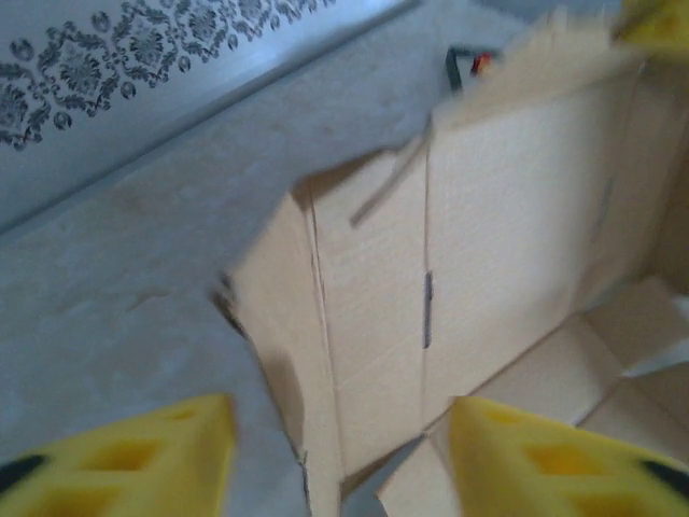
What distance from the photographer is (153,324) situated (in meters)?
0.278

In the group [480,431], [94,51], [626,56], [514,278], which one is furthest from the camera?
[94,51]

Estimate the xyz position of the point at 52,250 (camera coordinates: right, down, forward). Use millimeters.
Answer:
(-211, -9, 310)

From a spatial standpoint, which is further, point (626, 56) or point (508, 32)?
point (508, 32)

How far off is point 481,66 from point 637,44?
0.356 m

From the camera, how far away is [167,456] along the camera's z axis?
0.213 ft

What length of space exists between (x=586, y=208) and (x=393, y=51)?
368 millimetres

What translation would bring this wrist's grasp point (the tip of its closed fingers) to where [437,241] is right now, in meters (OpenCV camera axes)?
(0.040, -0.042, 0.077)

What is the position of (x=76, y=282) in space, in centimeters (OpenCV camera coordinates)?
(-18.3, 1.4, 29.4)

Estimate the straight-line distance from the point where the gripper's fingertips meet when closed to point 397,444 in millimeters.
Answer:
135

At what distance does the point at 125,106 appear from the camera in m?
0.367

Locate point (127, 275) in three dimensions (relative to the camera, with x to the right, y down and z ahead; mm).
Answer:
(-149, 9, 300)

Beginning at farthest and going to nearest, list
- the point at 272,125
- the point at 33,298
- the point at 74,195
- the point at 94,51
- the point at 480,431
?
the point at 272,125 > the point at 74,195 > the point at 94,51 > the point at 33,298 > the point at 480,431

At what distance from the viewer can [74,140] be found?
347mm

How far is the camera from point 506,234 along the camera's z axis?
196 mm

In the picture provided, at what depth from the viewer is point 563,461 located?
7.1 centimetres

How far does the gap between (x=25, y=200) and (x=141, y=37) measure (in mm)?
165

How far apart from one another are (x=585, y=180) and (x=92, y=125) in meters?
0.367

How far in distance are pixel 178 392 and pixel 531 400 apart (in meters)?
0.213

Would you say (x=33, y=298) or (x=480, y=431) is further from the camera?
(x=33, y=298)

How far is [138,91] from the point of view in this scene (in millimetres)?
369

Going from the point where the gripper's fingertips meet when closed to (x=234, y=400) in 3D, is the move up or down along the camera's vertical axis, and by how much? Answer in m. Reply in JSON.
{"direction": "down", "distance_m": 0.048}

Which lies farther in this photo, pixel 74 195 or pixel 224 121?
pixel 224 121

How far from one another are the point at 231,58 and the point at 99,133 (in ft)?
0.499

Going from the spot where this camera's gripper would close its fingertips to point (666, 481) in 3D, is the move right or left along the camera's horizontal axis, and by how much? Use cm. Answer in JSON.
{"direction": "right", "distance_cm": 4.5}

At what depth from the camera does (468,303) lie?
0.663 ft

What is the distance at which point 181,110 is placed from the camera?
412 millimetres
